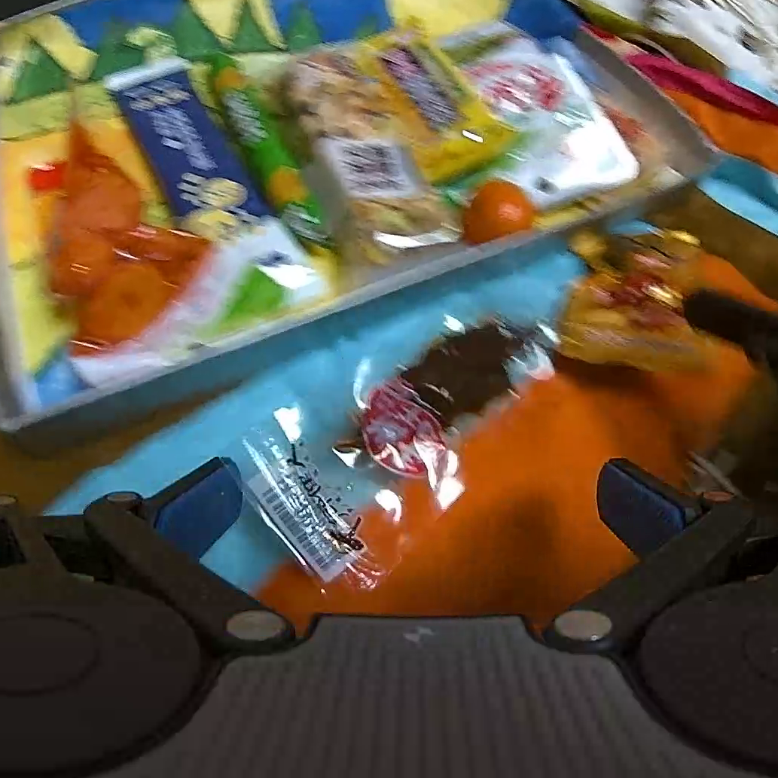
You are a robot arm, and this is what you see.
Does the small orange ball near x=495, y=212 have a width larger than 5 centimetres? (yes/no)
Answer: no
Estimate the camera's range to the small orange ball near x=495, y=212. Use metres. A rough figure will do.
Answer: roughly 0.22 metres
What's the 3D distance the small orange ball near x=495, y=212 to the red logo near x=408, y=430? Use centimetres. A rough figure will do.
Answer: roughly 9 centimetres
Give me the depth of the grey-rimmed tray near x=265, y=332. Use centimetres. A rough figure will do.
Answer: roughly 16 centimetres
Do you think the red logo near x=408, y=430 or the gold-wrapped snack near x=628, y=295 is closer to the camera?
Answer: the red logo
